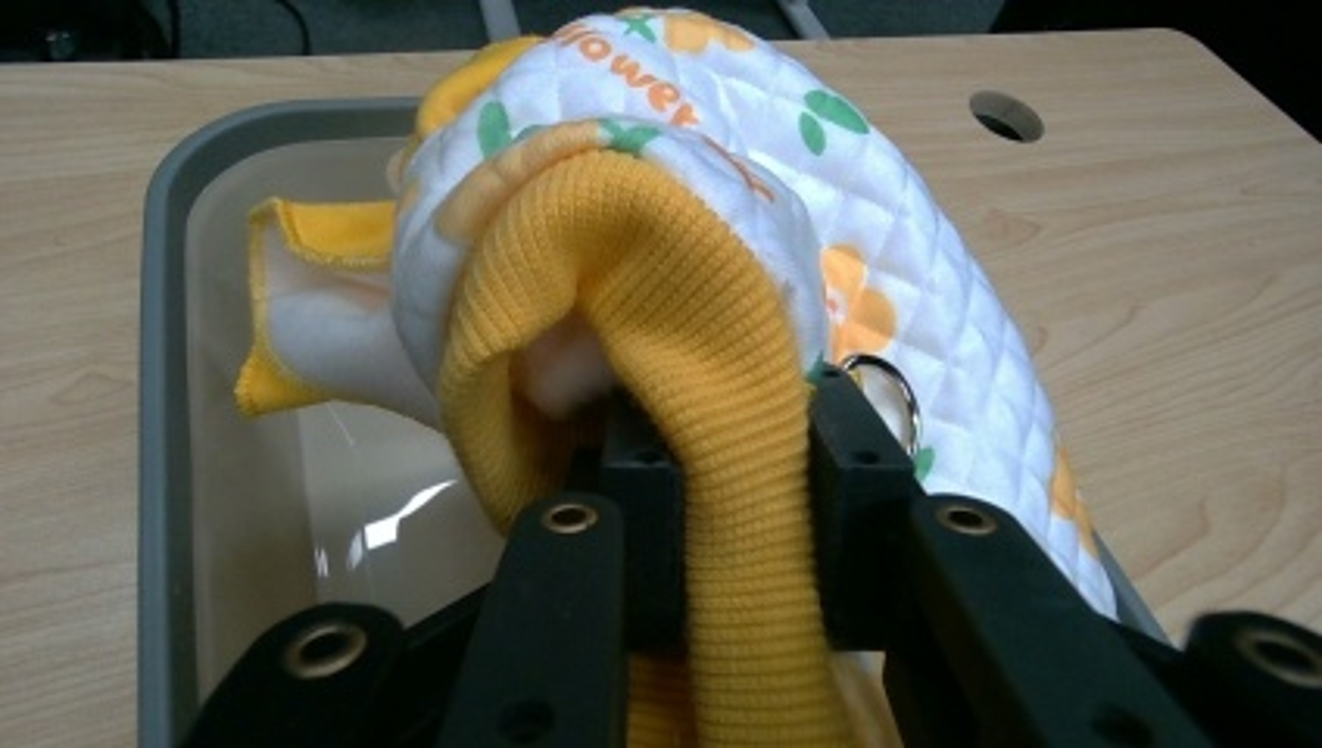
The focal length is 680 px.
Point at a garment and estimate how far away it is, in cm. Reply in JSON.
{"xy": [659, 197], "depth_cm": 7.5}
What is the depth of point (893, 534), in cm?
7.6
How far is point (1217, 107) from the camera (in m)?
0.47
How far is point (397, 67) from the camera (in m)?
0.33
